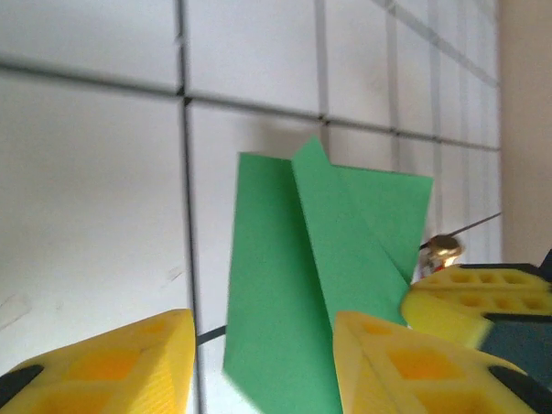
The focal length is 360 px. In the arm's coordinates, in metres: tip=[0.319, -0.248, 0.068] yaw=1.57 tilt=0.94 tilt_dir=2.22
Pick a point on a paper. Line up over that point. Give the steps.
Paper: pixel (304, 276)
Where the gripper would land: (146, 294)
Gap right in the picture: about 0.078 m
Gap up in the picture: about -0.002 m
Picture right, in the arm's axes = (cos(yaw), sin(yaw)) = (cos(1.57), sin(1.57)) = (0.001, 1.000)
Picture up, in the arm's axes = (-sin(yaw), cos(yaw)) = (-1.000, 0.001)
Move = gap right * picture right + gap up * picture up = 0.078 * (0.001, 1.000) + (-0.002) * (-1.000, 0.001) = (0.002, 0.078) m
Goal = tip + move = (0.319, -0.248) + (0.002, 0.078) = (0.321, -0.170) m
Distance to move = sqrt(0.002^2 + 0.078^2) = 0.078 m
Lined up before the move (within 0.02 m)? 0.078 >= 0.02, so no
